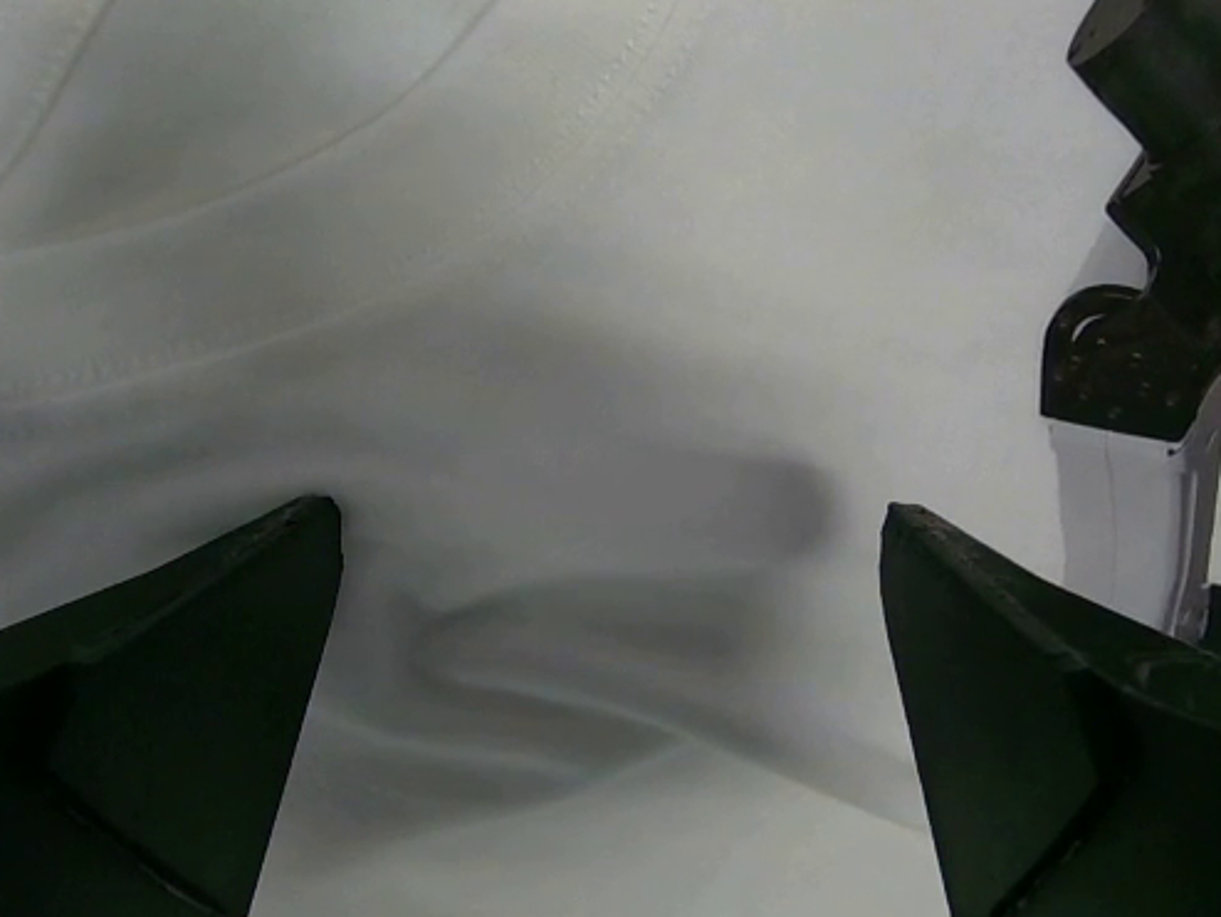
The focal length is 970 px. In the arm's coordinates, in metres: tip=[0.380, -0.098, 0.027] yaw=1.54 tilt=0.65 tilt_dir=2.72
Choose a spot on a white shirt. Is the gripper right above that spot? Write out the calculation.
White shirt: at (594, 196)
Where the gripper would land: (592, 505)
Gap right in the picture ≈ 0.001 m
Gap up in the picture ≈ 0.048 m
Picture right, in the arm's axes = (cos(yaw), sin(yaw)) = (cos(1.54), sin(1.54)) = (0.031, 1.000)
Picture up, in the arm's axes = (-sin(yaw), cos(yaw)) = (-1.000, 0.031)
Move = gap right × picture right + gap up × picture up = 0.001 × (0.031, 1.000) + 0.048 × (-1.000, 0.031) = (-0.048, 0.002) m
Target = tip + move = (0.380, -0.098) + (-0.048, 0.002) = (0.332, -0.096) m
Length of the move = √((-0.048)² + 0.002²) = 0.048 m
Lined up (within 0.02 m)? 0.048 ≥ 0.02, so no
